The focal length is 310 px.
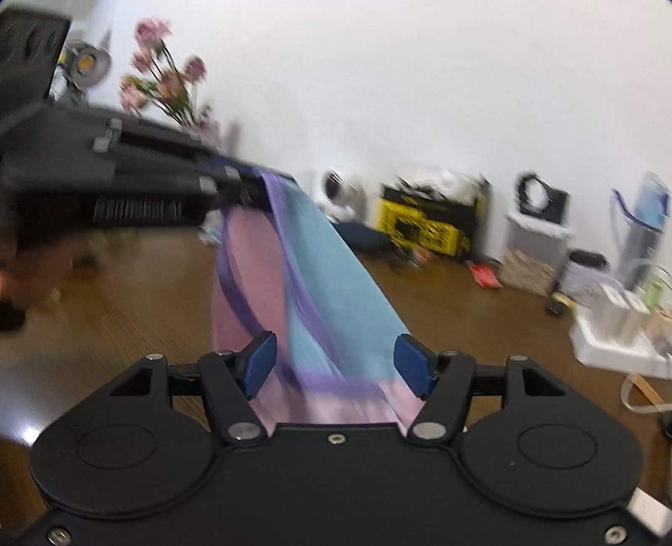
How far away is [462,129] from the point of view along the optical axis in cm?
51.8

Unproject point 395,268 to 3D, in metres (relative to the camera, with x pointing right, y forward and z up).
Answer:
(0.097, 0.505, -0.005)

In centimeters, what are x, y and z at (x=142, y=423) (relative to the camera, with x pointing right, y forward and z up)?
(-4.1, 5.1, -3.4)

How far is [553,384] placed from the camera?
6.6cm

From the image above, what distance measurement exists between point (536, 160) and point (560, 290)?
23.1cm

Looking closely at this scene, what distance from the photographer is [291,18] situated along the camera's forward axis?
24.41 inches

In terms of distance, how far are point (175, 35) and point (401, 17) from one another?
1.003 m

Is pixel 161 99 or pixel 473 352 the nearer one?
pixel 473 352

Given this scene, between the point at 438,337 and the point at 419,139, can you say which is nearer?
the point at 438,337

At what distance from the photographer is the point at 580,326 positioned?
310 mm

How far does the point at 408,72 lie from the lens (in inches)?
20.94

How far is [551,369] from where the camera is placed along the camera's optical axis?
0.926 ft

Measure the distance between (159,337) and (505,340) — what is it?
1.326 ft

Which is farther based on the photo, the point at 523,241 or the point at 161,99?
the point at 161,99

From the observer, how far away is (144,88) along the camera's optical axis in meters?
0.683

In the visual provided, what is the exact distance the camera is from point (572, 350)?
0.308m

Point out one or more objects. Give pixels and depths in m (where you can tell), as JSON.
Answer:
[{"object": "table", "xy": [126, 294], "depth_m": 0.382}, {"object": "shirt", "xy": [319, 273]}]

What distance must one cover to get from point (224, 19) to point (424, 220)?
35.88 inches
